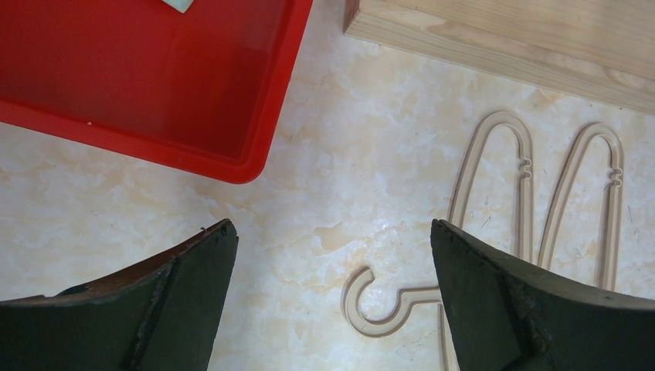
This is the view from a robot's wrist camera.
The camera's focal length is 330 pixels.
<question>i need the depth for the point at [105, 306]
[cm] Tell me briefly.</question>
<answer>Measured from the camera, the point at [105, 306] is 6.4 centimeters away.</answer>
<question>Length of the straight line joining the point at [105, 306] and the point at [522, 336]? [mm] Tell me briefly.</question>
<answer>Measured point to point, the point at [105, 306] and the point at [522, 336] are 91 millimeters apart.</answer>
